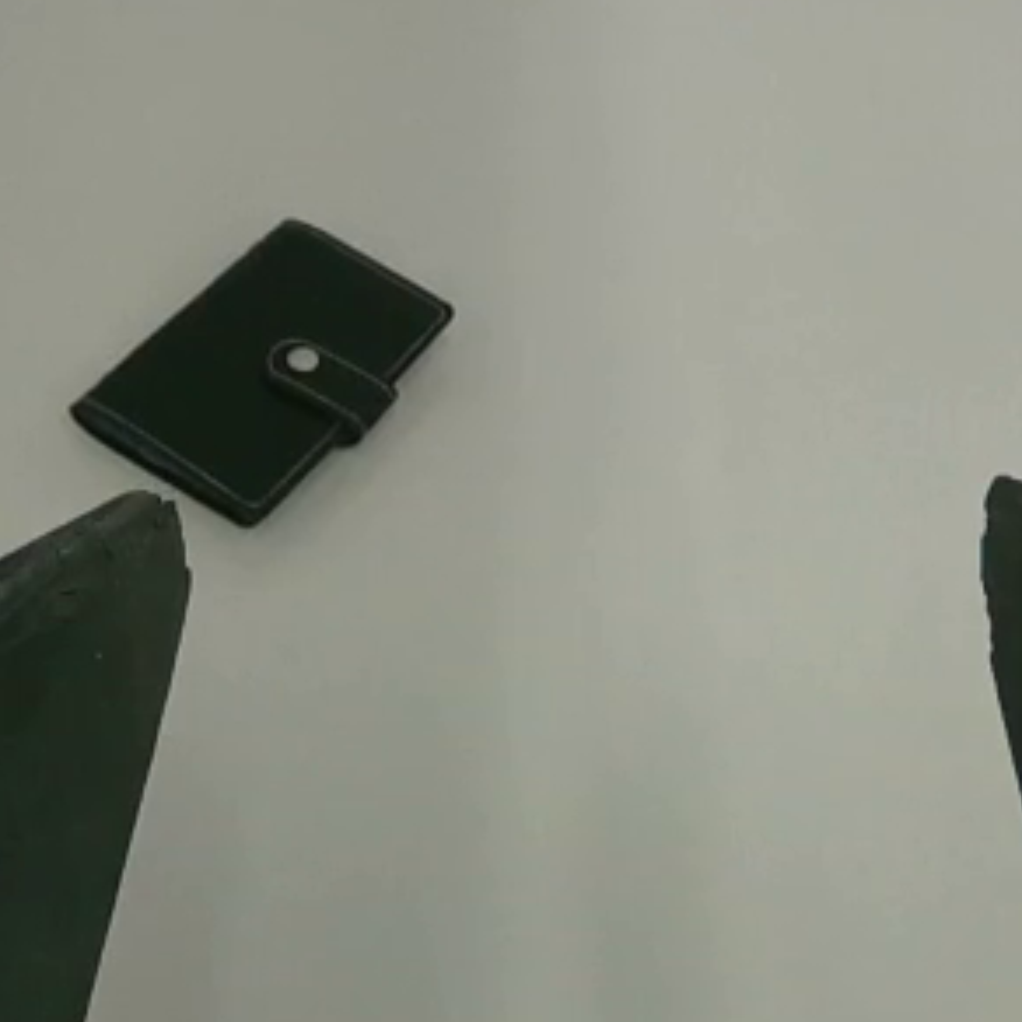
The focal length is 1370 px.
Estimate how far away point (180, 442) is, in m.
0.43
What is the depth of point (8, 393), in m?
0.45
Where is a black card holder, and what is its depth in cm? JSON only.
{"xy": [274, 376], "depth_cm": 44.1}
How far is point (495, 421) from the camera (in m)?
0.46
